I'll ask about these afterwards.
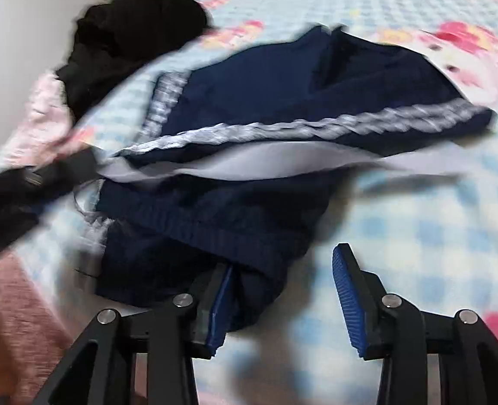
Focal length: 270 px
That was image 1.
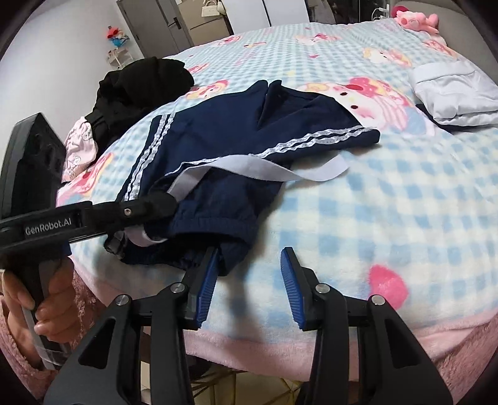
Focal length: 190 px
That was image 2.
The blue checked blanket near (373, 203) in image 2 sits 124 mm from the camera.
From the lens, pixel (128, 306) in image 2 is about 60 mm away.
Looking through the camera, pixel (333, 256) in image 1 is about 116 mm away.
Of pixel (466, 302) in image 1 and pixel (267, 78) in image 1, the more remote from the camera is pixel (267, 78) in image 1.
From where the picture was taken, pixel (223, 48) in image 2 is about 751 mm away.
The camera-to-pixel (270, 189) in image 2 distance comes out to 151 mm.
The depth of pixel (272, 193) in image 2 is 150 mm.
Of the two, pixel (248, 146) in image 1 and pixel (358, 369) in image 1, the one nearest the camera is pixel (358, 369) in image 1.
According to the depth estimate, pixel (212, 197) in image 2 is 140 mm from the camera.
